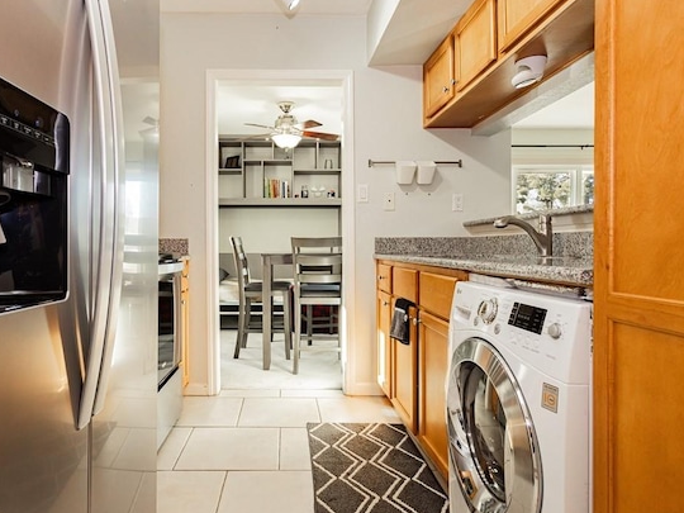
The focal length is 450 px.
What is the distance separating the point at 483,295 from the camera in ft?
4.17

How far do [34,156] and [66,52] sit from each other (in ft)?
0.73

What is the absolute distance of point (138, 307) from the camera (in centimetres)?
122

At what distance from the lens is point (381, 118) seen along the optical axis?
9.69 ft

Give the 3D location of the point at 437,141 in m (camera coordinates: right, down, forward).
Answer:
(0.62, -0.76, 2.98)

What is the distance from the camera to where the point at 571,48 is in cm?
179

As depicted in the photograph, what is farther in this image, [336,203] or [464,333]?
[336,203]

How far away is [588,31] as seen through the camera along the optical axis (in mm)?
1640

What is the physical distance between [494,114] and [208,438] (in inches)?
93.1

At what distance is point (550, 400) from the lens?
945 mm

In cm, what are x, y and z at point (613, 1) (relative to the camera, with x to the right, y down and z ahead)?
(53, -49, 89)

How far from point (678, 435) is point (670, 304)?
0.21 meters

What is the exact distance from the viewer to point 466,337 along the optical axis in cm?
132

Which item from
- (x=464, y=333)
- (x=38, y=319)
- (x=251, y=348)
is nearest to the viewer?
(x=38, y=319)

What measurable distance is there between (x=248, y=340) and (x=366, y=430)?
2622mm

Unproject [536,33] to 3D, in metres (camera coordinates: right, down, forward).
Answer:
(0.70, -0.81, 1.66)

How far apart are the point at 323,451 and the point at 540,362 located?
4.64ft

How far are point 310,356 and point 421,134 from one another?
2.14m

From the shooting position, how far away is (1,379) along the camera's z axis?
66cm

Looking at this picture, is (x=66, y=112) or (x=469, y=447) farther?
(x=469, y=447)

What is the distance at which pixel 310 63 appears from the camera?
2.93m

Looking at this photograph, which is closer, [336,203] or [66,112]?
[66,112]

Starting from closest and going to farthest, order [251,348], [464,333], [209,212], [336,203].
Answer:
[464,333], [209,212], [251,348], [336,203]
